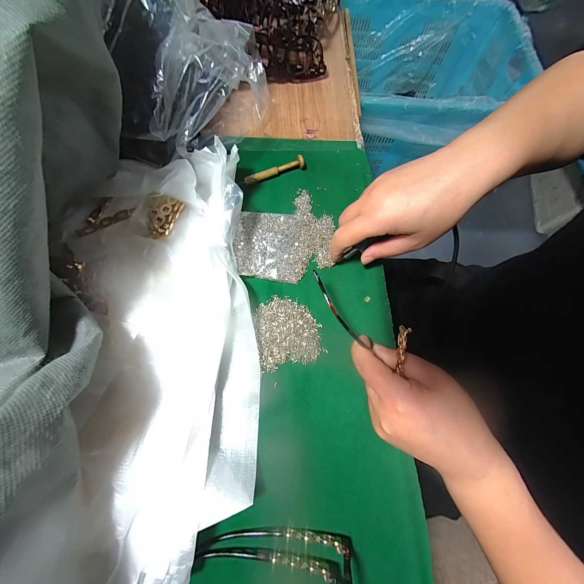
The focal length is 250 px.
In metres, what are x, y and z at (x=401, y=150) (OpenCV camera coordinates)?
(0.346, -0.444, 0.787)

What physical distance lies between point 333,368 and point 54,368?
0.21 metres

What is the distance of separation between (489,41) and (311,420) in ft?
4.35

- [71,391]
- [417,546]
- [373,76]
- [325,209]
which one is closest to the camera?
[71,391]

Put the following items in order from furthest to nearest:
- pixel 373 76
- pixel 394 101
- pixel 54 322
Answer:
pixel 373 76 → pixel 394 101 → pixel 54 322

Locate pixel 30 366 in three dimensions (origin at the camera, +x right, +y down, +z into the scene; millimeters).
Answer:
(-172, 49, 164)

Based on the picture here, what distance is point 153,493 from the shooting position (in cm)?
18.5

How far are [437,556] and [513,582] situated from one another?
0.73 m

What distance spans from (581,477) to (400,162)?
0.86 m

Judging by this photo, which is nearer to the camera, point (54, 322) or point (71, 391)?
point (71, 391)

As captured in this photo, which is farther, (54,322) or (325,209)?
(325,209)

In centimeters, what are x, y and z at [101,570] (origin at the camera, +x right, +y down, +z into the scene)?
(-13.6, 19.9, 17.9)

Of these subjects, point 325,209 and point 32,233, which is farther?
point 325,209

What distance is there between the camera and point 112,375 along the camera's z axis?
0.653ft

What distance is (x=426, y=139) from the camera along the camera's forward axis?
27.29 inches

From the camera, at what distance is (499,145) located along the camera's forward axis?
0.627 ft

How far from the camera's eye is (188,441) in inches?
7.95

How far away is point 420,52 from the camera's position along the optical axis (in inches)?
34.99

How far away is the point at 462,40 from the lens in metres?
0.85

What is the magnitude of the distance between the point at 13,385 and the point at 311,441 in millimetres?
225

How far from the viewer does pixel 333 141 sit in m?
0.34

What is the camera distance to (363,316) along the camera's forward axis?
267 millimetres

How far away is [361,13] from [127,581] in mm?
1311
